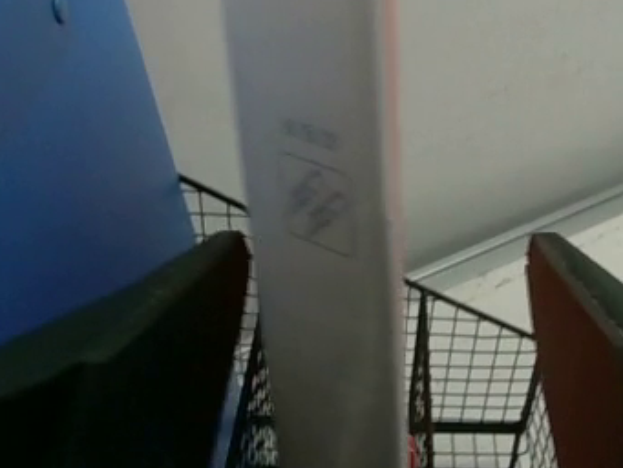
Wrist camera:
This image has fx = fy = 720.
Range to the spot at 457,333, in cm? 55.0 cm
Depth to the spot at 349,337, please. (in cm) 11.8 cm
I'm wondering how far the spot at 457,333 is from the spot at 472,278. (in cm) 6.8 cm
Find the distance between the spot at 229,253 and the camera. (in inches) 5.6 in
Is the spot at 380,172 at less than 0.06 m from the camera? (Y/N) N
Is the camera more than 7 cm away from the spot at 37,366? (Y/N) Y
